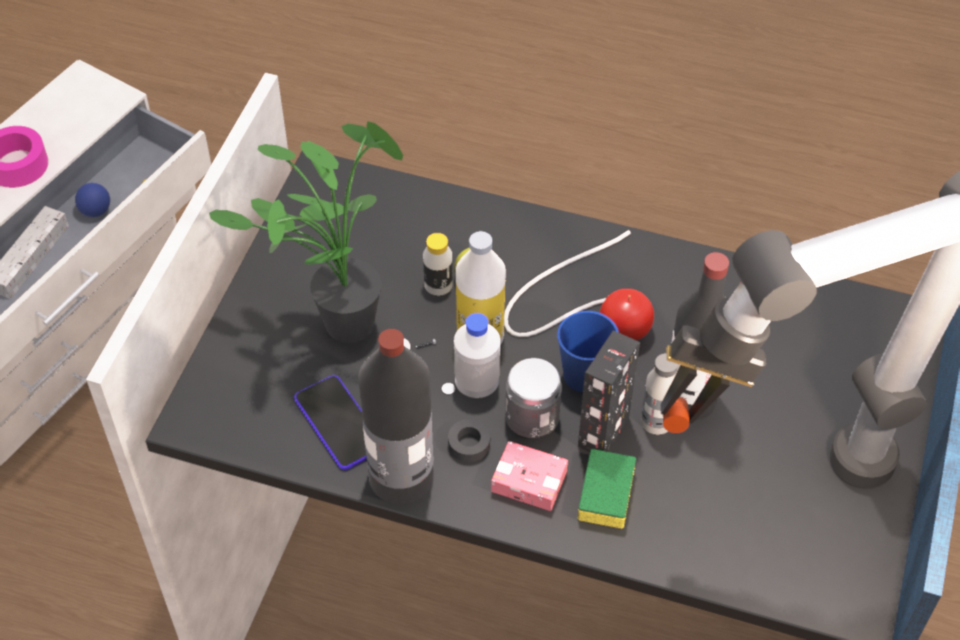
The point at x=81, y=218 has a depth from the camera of 2.9 m.
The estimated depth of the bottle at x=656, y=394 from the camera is 2.0 m.
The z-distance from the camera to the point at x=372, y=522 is 3.1 m.
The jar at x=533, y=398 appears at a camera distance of 2.0 m.
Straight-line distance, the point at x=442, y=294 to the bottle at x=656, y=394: 0.4 m.
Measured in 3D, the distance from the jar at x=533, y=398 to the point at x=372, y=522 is 1.1 m.
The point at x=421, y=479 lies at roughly 2.0 m from the camera.
